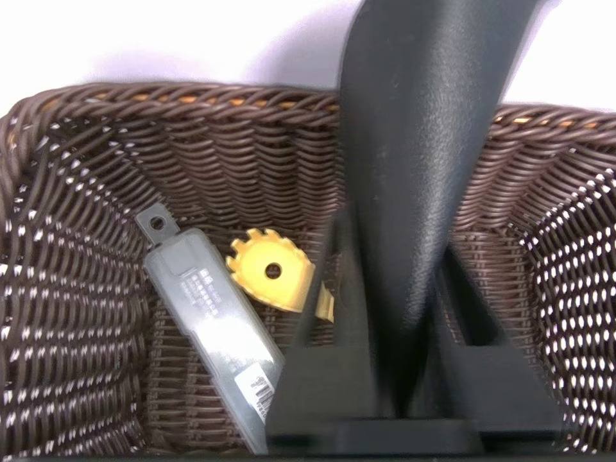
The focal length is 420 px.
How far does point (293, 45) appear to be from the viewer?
0.532 ft

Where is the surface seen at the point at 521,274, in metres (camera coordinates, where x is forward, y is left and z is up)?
(0.249, -0.135, -0.028)

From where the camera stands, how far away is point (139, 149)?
199 mm

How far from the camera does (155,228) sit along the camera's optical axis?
24.0 centimetres

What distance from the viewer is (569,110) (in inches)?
6.93

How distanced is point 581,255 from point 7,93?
29.8 centimetres

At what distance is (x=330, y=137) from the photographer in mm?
185

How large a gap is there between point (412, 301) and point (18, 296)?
0.508 ft

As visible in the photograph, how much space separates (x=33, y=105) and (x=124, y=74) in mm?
37

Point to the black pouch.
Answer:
[416, 147]

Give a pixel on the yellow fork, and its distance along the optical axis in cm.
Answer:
(274, 278), 24.6 cm

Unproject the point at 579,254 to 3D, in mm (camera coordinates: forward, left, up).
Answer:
(214, -150, -13)

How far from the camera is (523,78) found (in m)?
0.168

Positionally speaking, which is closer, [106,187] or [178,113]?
[178,113]

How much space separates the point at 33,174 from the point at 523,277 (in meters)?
0.261

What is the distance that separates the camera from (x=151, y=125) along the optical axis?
186 millimetres

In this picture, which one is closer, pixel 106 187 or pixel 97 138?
pixel 97 138

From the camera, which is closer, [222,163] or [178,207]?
[222,163]

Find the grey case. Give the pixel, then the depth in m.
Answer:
(213, 308), 0.228 m

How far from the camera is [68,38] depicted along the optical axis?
0.551 feet
